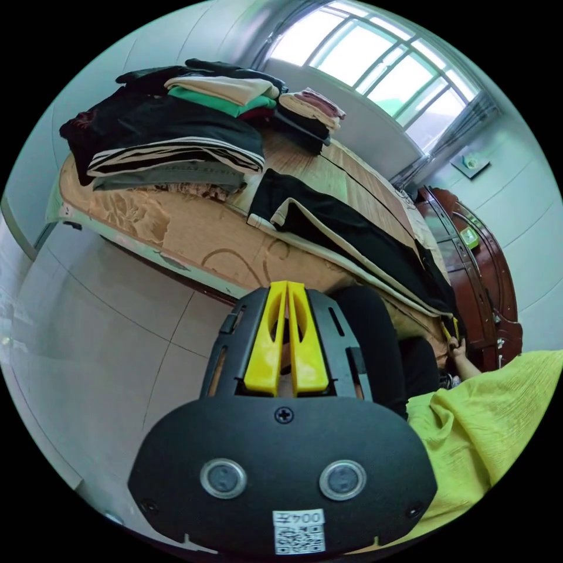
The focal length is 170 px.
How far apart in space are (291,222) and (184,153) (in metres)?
0.301

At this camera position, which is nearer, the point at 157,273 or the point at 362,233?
the point at 362,233

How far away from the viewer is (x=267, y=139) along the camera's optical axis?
0.608 metres

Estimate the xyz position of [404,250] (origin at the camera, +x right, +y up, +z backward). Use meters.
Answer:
(0.649, 0.196, -0.733)

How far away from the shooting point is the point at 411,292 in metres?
0.572

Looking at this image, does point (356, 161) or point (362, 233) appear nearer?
point (362, 233)

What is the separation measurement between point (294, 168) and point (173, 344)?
0.991m

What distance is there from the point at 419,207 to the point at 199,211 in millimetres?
2527

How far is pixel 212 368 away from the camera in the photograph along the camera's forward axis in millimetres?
65

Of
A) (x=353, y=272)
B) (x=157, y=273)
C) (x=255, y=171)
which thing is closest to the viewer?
(x=255, y=171)

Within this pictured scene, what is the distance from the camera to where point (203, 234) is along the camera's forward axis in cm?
36.5

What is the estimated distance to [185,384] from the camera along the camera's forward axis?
2.123 feet

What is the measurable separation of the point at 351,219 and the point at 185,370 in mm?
1001

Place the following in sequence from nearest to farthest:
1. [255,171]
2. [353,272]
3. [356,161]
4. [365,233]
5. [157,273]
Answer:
[255,171] → [353,272] → [365,233] → [157,273] → [356,161]

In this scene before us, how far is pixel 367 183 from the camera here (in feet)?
3.372

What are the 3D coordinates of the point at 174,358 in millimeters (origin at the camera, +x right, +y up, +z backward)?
(-543, -354, -673)

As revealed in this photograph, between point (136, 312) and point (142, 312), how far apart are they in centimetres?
3.4

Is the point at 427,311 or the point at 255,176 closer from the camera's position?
the point at 255,176

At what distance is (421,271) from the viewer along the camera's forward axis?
74.9 cm

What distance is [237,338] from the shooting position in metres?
0.078

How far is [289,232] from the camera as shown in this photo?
38.4 cm

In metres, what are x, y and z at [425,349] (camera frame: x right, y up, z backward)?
(0.600, -0.264, -0.516)

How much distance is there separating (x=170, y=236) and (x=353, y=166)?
4.586ft
